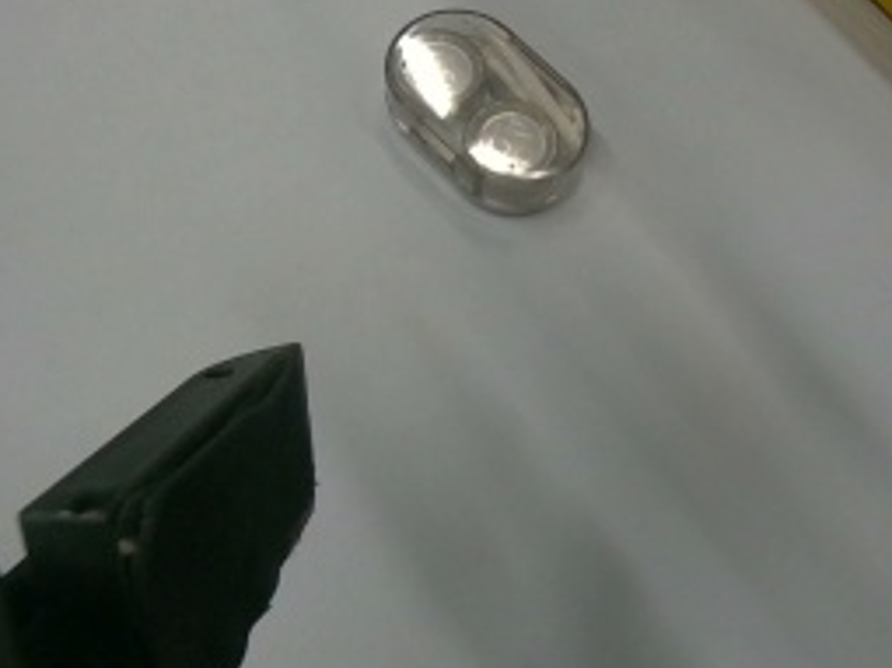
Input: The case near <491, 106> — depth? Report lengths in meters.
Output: approximately 0.208 m
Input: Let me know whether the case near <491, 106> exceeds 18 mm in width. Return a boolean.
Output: true
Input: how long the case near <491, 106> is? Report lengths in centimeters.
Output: approximately 6.5 cm
